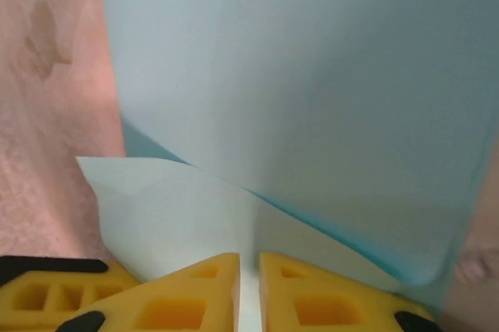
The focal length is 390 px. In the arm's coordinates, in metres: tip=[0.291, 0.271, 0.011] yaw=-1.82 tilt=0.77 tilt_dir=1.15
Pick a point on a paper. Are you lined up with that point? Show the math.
Paper: at (318, 41)
Going straight down, the gripper lands at: (257, 266)
Gap right in the image ≈ 0.015 m
Gap up in the image ≈ 0.055 m
Image right, in the arm's axes = (cos(yaw), sin(yaw)) = (cos(-1.82), sin(-1.82)) = (-0.247, -0.969)
Image up, in the arm's axes = (-sin(yaw), cos(yaw)) = (0.969, -0.247)
Move = gap right × image right + gap up × image up = 0.015 × (-0.247, -0.969) + 0.055 × (0.969, -0.247) = (0.050, -0.028) m
Target = tip + move = (0.291, 0.271) + (0.050, -0.028) = (0.341, 0.243) m
Distance to move = √(0.050² + (-0.028)²) = 0.057 m
Lined up (within 0.02 m)? 0.057 ≥ 0.02, so no
